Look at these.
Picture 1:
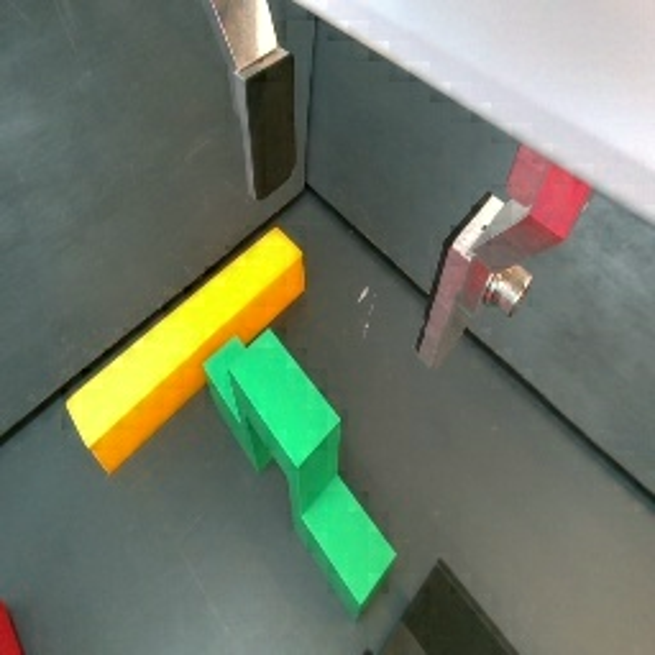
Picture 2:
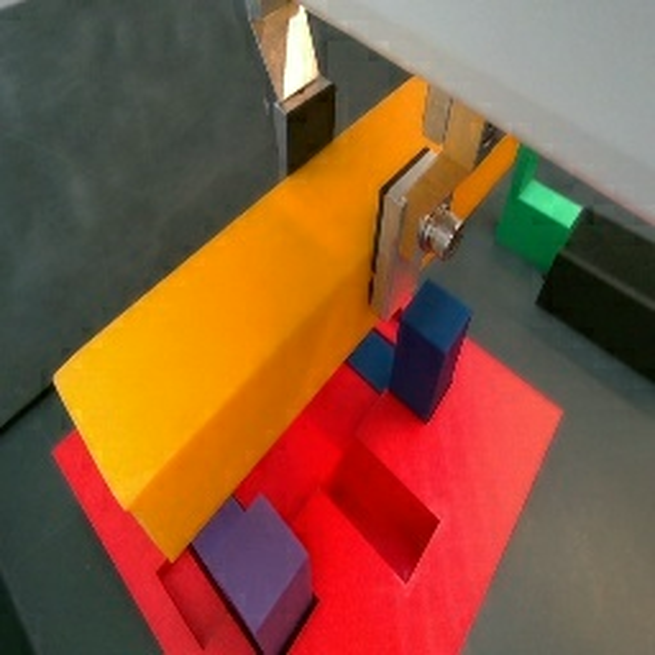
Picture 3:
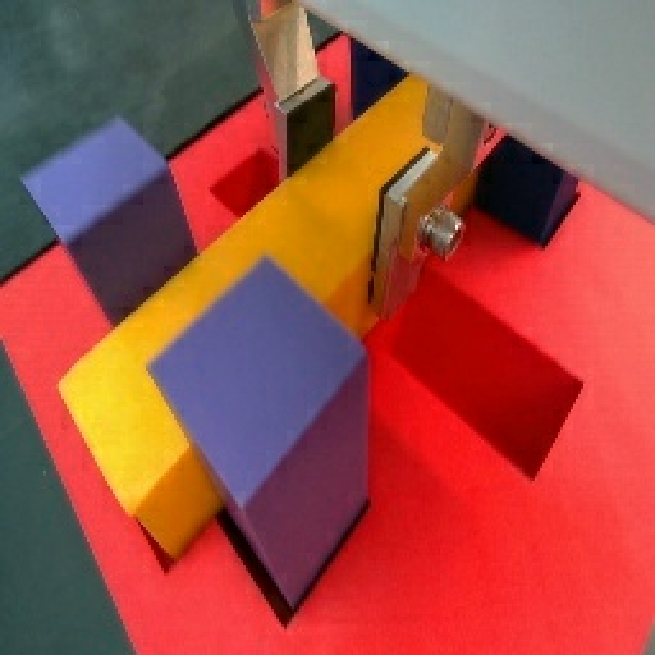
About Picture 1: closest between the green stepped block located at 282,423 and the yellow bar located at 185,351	green stepped block
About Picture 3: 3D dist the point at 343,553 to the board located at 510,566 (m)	0.04
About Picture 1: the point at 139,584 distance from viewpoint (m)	0.26
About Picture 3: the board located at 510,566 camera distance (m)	0.10
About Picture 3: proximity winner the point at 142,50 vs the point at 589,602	point at 589,602
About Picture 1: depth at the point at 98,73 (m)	0.33
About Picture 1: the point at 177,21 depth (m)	0.36
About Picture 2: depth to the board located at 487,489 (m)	0.23
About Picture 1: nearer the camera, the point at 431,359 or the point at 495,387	point at 431,359
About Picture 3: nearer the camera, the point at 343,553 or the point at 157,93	point at 343,553
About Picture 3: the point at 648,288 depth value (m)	0.14
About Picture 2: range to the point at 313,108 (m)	0.13
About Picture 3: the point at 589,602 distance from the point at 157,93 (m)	0.33
